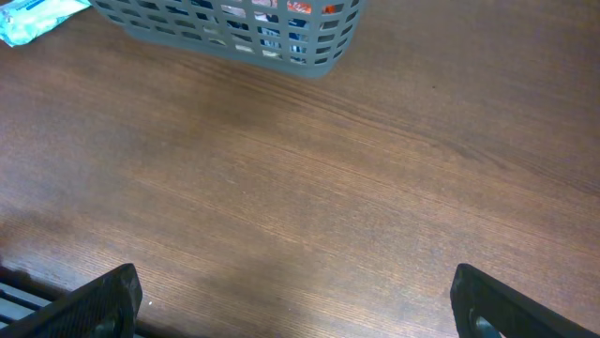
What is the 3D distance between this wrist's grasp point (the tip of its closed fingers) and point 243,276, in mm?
280

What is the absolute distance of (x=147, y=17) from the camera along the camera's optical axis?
1.240ft

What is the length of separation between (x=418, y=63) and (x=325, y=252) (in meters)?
0.305

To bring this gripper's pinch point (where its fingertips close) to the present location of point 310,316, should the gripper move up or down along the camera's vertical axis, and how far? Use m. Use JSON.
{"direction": "down", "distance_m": 0.132}

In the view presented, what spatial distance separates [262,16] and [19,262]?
399mm

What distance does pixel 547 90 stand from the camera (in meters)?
0.437

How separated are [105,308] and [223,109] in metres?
0.364

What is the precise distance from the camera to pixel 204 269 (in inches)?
13.94

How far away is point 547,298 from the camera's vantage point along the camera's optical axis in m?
0.350

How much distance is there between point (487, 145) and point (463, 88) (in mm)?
89

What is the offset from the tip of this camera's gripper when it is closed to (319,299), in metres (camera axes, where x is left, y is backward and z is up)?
(-0.025, -0.251, -0.115)

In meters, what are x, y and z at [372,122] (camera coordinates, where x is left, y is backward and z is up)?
(-0.103, -0.416, 0.062)

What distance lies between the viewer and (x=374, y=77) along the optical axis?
0.439m

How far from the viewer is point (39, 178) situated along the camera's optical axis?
38.4 cm

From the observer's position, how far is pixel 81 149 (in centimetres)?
39.7

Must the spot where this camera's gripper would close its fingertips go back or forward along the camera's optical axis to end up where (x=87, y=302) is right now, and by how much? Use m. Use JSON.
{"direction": "back", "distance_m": 0.023}

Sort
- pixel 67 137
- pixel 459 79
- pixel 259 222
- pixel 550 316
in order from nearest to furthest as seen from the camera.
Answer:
pixel 550 316
pixel 259 222
pixel 67 137
pixel 459 79

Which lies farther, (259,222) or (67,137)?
(67,137)

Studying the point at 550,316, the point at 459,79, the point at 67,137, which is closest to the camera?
the point at 550,316

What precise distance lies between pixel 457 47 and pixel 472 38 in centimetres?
3.1

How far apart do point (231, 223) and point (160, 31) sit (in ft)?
0.907

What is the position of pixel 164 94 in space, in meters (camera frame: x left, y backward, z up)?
(0.186, -0.425, 0.103)

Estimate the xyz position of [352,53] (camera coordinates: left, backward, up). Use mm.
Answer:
(-83, -451, 170)

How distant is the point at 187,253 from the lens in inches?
14.15

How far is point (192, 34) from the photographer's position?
0.411 metres

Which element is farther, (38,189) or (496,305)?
(38,189)

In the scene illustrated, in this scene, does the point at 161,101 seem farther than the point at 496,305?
Yes
